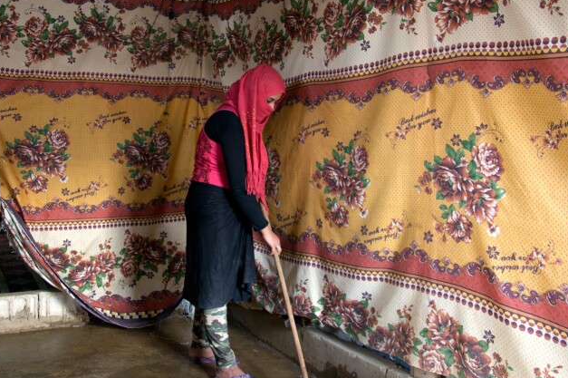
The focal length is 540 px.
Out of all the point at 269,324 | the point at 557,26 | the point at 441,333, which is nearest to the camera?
the point at 557,26

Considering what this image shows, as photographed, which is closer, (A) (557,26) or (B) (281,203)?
(A) (557,26)

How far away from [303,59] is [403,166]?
86 centimetres

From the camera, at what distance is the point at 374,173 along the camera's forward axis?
2.40m

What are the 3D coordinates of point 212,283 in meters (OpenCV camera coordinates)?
(-0.35, 0.45, 2.62)

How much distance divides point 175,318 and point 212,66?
177 centimetres

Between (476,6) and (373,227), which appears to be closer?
(476,6)

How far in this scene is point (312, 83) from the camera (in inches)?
108

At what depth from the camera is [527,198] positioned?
1852mm

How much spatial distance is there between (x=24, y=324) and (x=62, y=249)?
633mm

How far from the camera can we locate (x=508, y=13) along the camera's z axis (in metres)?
1.87

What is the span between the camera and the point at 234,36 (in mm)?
3384

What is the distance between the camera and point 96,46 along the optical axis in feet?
10.7

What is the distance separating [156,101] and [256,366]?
174cm

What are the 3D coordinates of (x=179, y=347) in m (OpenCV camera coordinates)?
(-0.64, 0.97, 3.32)

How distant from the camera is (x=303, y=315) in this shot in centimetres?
282

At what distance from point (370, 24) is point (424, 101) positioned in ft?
1.55

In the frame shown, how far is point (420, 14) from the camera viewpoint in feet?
7.13

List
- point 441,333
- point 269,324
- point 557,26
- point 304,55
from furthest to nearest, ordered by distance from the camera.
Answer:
point 269,324 → point 304,55 → point 441,333 → point 557,26

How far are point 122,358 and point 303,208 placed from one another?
1.37 m

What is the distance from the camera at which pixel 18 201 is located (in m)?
3.10

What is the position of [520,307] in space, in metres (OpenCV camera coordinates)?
(0.79, 0.40, 1.89)

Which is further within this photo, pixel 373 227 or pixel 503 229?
pixel 373 227
